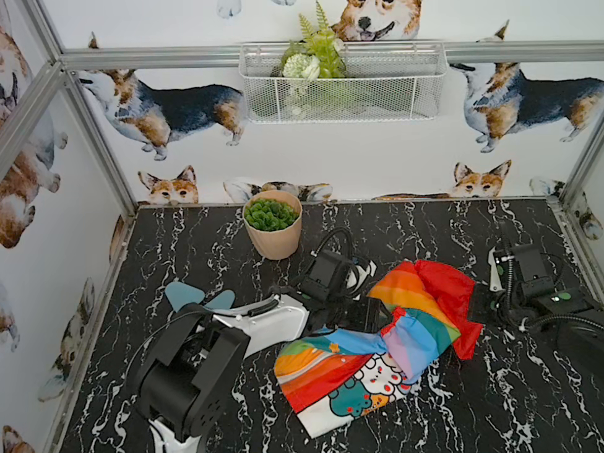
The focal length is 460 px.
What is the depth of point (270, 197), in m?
1.101
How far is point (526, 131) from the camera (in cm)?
112.5
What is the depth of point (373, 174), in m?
1.236
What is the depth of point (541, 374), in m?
0.929
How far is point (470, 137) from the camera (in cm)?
113.7
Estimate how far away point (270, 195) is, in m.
1.105
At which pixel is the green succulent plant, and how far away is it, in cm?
(265, 215), 104.0 cm
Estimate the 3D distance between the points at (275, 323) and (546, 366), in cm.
61.4
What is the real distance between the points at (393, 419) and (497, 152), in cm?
70.9
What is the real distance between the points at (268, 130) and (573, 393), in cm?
87.4
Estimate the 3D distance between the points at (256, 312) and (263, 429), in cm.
36.8
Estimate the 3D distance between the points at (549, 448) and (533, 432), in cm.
3.6
